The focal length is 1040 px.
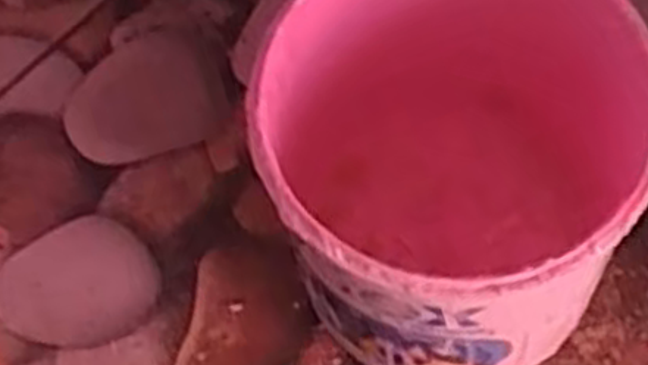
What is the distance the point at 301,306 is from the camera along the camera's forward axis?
1.991ft

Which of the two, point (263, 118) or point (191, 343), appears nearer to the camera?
point (263, 118)

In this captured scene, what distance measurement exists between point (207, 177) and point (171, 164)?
2.7 centimetres

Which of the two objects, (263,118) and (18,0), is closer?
(263,118)

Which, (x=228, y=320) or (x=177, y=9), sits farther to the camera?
(x=177, y=9)

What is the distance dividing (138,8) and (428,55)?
0.234 metres

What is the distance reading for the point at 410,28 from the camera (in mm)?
548

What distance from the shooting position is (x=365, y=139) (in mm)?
624

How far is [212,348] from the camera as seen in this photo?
0.604 m

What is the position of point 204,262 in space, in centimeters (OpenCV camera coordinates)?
(-7.1, 4.8, 62.6)

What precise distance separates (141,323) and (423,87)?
8.45 inches

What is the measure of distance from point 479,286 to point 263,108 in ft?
0.397

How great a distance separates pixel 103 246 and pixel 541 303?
29.6cm

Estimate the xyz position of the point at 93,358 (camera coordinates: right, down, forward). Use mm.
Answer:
(-134, 102, 612)

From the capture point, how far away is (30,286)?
0.635m

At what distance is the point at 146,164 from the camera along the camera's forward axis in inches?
25.94

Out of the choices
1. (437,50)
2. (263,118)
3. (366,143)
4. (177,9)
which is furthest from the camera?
(177,9)

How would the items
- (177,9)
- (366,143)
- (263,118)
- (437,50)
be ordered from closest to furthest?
(263,118) < (437,50) < (366,143) < (177,9)

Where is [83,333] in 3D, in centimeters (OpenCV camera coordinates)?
(-14.1, 8.8, 61.9)

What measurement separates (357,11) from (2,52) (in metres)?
0.305

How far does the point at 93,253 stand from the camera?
0.643m

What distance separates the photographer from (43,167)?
2.203ft

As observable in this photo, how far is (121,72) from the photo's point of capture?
2.263ft
